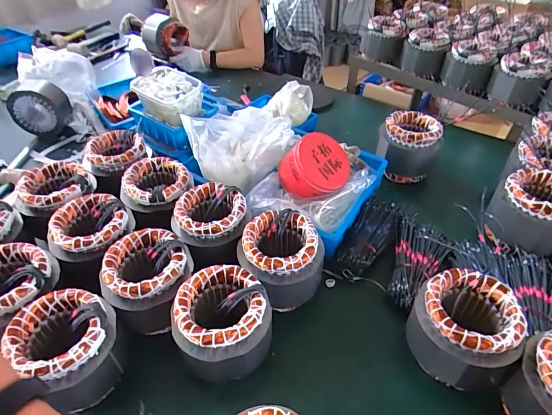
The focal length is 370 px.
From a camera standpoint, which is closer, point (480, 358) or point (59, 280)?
point (480, 358)

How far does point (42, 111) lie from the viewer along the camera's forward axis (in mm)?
1084

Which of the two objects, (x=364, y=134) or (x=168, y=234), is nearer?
(x=168, y=234)

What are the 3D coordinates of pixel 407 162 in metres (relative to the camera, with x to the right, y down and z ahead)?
(0.320, -0.109, 0.897)

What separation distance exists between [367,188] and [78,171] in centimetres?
62.1

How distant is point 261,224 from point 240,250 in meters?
0.062

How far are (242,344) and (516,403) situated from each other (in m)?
0.429

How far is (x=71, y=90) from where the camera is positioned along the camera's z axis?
4.022 feet

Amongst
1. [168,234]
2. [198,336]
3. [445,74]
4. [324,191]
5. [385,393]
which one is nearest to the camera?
[198,336]

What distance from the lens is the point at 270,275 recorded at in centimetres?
62.2

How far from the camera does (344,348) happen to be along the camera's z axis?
0.643 m

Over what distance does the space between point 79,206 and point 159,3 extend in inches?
69.32

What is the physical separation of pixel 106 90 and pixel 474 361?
1.211 meters

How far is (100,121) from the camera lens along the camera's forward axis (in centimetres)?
117.8

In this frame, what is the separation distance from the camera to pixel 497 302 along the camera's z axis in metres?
0.559

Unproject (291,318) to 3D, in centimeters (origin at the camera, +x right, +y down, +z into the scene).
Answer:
(2.8, 20.3, 67.3)

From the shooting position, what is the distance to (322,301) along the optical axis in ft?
2.322

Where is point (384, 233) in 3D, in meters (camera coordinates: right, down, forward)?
(0.227, 0.054, 0.773)

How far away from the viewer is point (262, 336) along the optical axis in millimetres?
545

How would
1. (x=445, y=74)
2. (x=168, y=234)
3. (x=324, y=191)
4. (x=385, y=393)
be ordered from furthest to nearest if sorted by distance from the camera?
(x=445, y=74) > (x=324, y=191) > (x=168, y=234) > (x=385, y=393)

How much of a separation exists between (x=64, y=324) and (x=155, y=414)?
198mm

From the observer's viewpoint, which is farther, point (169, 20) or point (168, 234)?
point (169, 20)

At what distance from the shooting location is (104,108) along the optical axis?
43.64 inches
